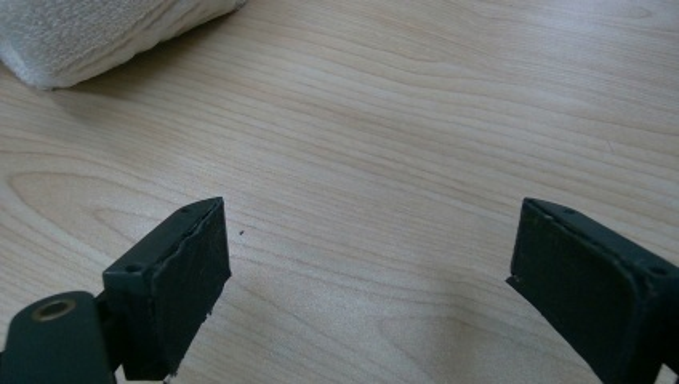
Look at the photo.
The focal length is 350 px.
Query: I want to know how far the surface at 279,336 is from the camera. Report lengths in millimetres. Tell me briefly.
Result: Depth: 104 millimetres.
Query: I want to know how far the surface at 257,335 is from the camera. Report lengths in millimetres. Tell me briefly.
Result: Depth: 104 millimetres.
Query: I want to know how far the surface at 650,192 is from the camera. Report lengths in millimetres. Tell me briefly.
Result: Depth: 136 millimetres.
